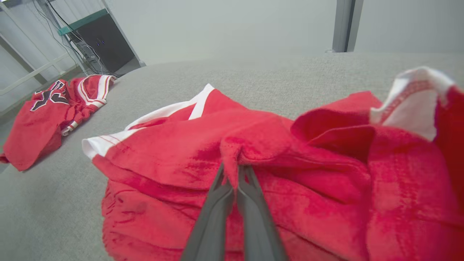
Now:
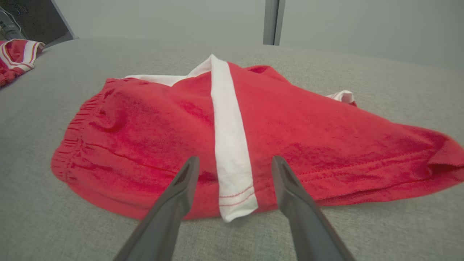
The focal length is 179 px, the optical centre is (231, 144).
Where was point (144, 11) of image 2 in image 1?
[200, 31]
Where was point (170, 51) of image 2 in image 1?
[235, 76]
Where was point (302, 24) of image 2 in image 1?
[388, 21]
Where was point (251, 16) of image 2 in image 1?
[317, 20]
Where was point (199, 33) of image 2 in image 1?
[255, 46]
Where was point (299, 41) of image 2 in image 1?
[383, 41]
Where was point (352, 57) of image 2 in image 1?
out of view
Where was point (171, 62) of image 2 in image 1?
[240, 91]
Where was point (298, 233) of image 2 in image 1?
on the gripper
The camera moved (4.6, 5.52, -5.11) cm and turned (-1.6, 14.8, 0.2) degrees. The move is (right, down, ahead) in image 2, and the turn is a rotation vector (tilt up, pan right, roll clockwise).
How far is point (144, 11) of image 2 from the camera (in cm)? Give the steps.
In image 1: (200, 31)
Lens distortion: small
Corrected for the turn = (200, 31) rotated by (1.6, -14.8, -0.2) degrees = (147, 14)
Shift in x = 147 - 144 = 3 px, too small to triangulate
Depth ≈ 69.3 cm
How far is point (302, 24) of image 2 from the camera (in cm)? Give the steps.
In image 1: (388, 21)
Lens distortion: too large to triangulate
Depth ≈ 54.7 cm
